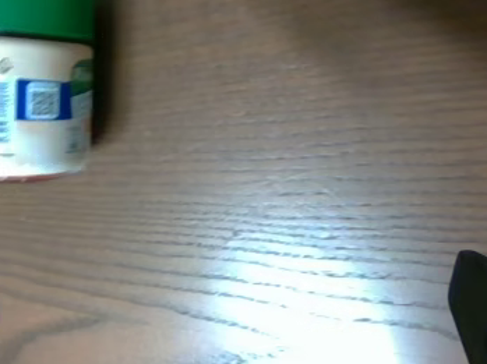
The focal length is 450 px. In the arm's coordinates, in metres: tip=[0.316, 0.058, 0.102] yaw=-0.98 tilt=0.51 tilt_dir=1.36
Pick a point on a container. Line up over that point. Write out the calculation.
Container: pixel (14, 67)
Going straight down, the gripper lands at: (305, 196)
Offset right in the picture ≈ -0.104 m
Offset up in the picture ≈ 0.054 m
Picture right, in the arm's axes = (cos(yaw), sin(yaw)) = (cos(-0.98), sin(-0.98)) = (0.557, -0.830)
Picture up, in the arm's axes = (-sin(yaw), cos(yaw)) = (0.830, 0.557)
Move = offset right · picture right + offset up · picture up = -0.104 · (0.557, -0.830) + 0.054 · (0.830, 0.557) = (-0.013, 0.116) m
New position = tip + move = (0.316, 0.058) + (-0.013, 0.116) = (0.303, 0.174) m
Distance to move = √((-0.013)² + 0.116²) = 0.117 m
Lined up before moving (within 0.02 m)? 0.117 ≥ 0.02, so no
